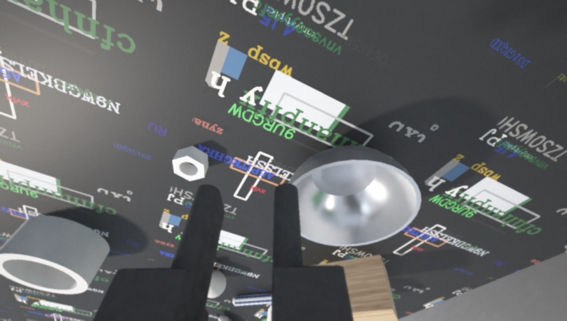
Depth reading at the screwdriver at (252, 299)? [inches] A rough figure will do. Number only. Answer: 16
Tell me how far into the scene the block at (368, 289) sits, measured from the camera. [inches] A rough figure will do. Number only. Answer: 12
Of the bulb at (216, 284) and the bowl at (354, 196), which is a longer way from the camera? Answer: bulb
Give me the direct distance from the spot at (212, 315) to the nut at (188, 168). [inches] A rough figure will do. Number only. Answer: 15
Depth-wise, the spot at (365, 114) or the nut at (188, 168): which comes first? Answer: spot at (365, 114)
